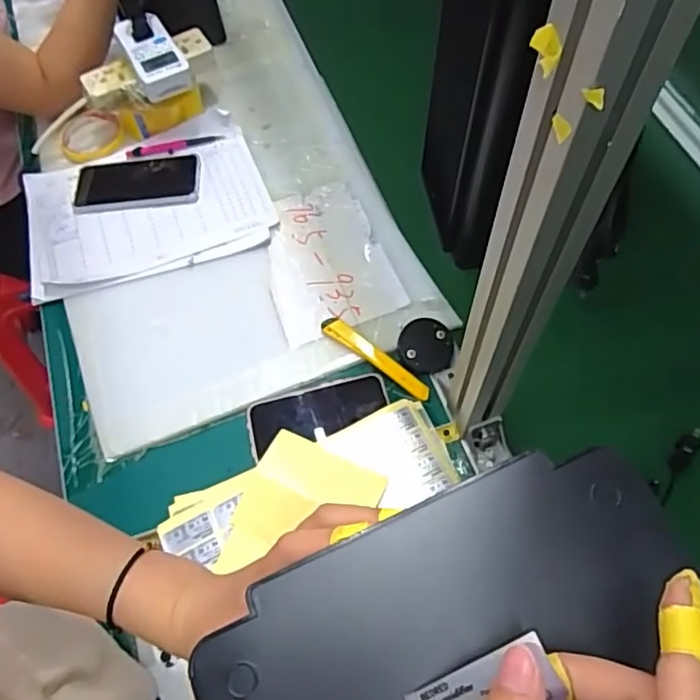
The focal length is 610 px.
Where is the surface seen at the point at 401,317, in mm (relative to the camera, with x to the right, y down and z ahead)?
(58, -37, 683)

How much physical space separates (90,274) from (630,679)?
0.703 metres

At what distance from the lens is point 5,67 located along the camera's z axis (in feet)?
2.567

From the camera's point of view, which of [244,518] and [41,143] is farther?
[41,143]

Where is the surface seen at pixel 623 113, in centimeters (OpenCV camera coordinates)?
(12.0, -10.4, 26.8)

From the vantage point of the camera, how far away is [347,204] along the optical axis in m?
0.771

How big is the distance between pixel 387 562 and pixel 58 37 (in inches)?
34.03

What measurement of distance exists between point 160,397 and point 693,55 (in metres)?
1.051

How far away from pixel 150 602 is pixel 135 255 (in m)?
0.498

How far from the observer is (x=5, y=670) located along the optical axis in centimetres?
30.2

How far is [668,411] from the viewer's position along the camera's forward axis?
1.998 ft

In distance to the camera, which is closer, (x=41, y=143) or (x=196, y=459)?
(x=196, y=459)

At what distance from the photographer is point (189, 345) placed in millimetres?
696

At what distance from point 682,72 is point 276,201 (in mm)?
803

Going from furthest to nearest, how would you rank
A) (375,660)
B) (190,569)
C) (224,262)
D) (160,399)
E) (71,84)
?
(71,84) > (224,262) > (160,399) > (190,569) > (375,660)

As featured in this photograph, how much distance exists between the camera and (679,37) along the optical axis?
0.786ft

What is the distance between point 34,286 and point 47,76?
0.314 metres

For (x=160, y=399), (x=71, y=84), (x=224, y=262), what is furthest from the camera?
(x=71, y=84)

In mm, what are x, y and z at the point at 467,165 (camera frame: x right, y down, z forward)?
(125, -197, 651)

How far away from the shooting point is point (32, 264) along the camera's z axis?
73.6 cm

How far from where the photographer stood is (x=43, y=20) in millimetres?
1042

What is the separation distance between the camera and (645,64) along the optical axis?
0.811 ft

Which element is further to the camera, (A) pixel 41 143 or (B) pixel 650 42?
(A) pixel 41 143
